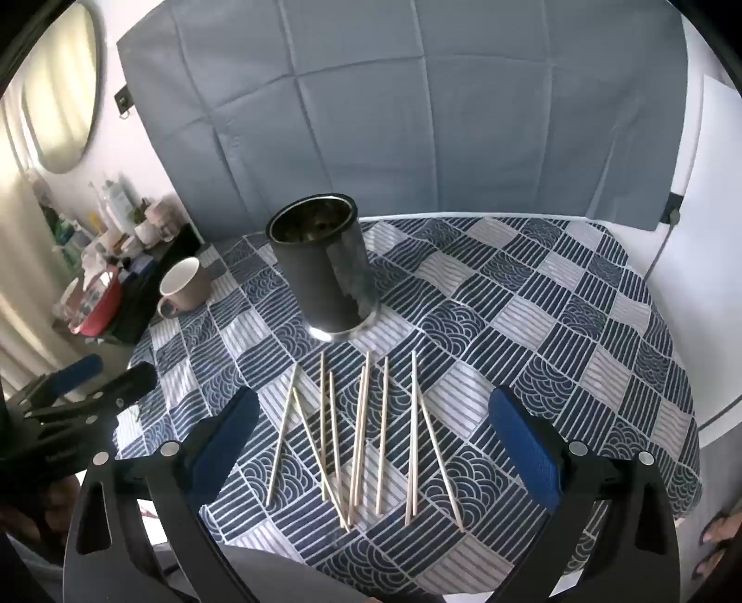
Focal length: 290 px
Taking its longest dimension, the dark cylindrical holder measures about 19.2 centimeters.
